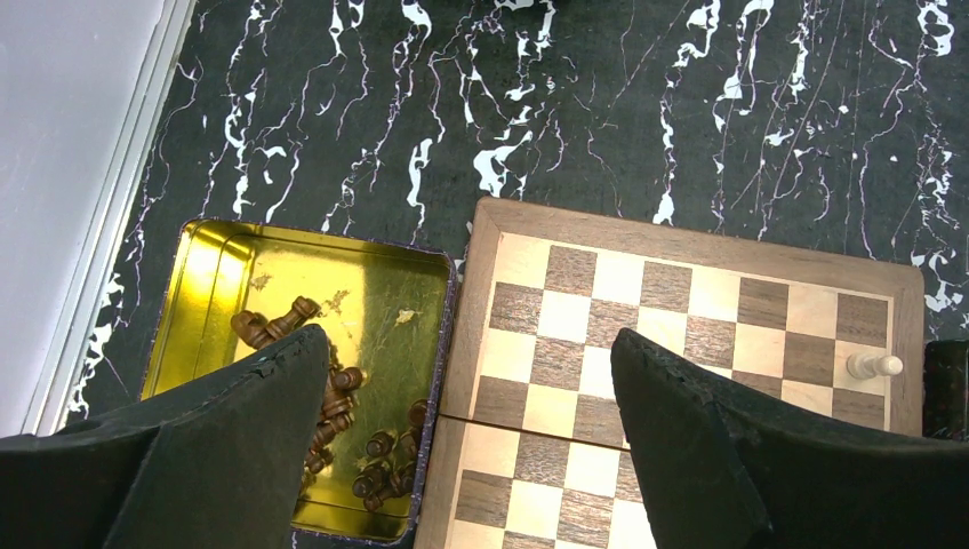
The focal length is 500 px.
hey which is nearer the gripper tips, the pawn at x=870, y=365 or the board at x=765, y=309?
the board
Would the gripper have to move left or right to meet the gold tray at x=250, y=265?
left
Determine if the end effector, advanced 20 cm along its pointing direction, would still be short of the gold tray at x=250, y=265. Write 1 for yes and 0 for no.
0
